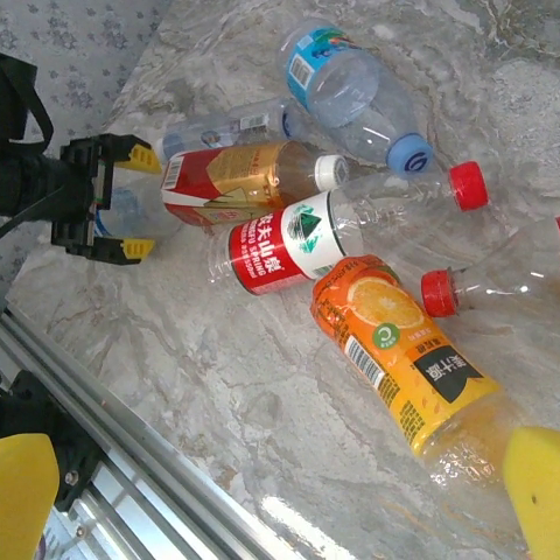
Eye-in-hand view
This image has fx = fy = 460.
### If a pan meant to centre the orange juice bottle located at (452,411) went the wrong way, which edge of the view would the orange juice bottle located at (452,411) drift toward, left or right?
right

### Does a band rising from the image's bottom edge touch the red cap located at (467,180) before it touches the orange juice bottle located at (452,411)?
no

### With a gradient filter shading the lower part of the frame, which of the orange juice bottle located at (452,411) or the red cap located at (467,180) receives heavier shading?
the orange juice bottle

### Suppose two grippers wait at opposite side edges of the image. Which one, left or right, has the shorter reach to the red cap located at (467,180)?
right

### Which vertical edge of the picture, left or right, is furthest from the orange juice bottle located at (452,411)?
left

